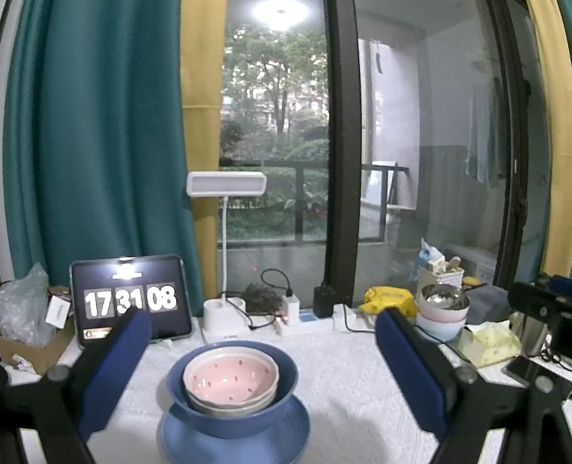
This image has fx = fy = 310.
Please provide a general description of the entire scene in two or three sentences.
A white table stands before large dark-framed windows with teal and yellow curtains, and trees are visible outside. Nested bowls rest on a blue plate in front of the gripper, while a screen showing the time, a white lamp, cables and assorted household items are arranged toward the back and sides of the table.
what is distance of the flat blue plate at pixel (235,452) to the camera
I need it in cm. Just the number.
31.0
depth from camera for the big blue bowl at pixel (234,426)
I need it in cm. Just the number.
28.8
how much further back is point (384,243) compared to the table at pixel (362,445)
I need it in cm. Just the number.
56.4
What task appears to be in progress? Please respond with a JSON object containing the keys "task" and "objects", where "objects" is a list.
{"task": "stacking or unstacking tableware", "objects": ["blue plate", "blue bowl", "pink bowl with a spotted interior"]}
